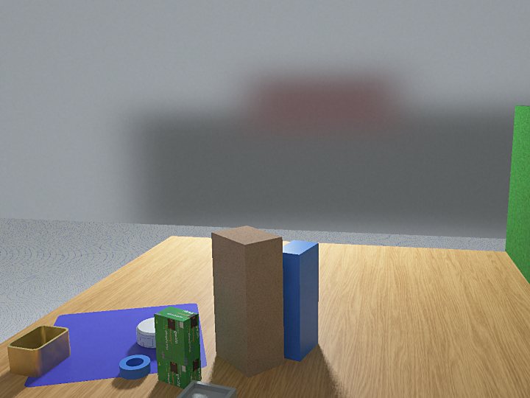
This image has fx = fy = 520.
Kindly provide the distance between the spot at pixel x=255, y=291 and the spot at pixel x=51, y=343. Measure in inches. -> 16
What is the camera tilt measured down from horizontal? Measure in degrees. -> 11
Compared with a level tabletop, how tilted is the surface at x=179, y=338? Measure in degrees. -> 90
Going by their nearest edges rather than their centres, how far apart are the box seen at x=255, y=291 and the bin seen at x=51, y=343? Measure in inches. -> 11
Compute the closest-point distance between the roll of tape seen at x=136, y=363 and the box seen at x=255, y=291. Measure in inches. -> 5
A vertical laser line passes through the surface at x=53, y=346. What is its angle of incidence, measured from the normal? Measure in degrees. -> 90
